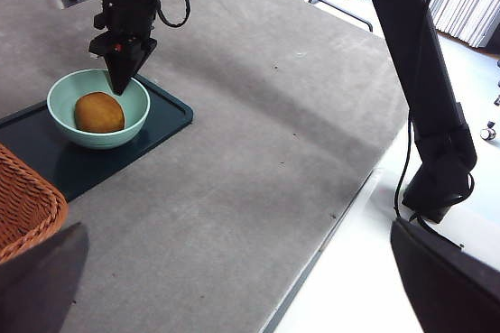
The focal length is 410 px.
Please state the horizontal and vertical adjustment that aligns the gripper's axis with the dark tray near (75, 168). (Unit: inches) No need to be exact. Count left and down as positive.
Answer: (8, 6)
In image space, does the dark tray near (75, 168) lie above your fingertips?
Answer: yes
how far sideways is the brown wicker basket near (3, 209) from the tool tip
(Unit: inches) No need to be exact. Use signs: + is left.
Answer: 10
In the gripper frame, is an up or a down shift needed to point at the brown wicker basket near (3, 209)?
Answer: down
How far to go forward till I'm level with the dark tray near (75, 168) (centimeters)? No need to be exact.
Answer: 35
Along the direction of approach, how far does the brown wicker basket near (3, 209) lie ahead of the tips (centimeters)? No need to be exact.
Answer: 26
